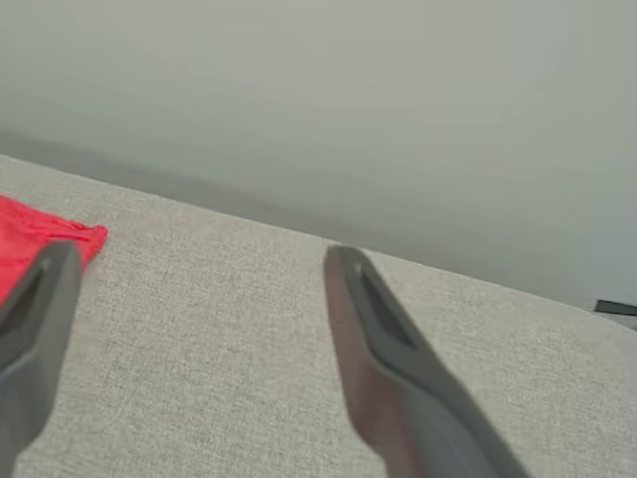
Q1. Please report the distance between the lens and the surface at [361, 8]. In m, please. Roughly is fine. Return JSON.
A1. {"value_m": 0.44}

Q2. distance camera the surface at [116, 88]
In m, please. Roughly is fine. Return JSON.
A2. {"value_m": 0.53}

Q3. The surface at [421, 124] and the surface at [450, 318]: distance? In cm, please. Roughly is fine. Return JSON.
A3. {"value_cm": 18}

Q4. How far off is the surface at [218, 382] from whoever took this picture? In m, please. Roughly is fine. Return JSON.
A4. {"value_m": 0.32}

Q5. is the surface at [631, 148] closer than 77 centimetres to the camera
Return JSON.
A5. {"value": true}

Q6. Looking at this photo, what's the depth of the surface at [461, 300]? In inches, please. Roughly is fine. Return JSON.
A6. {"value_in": 16}

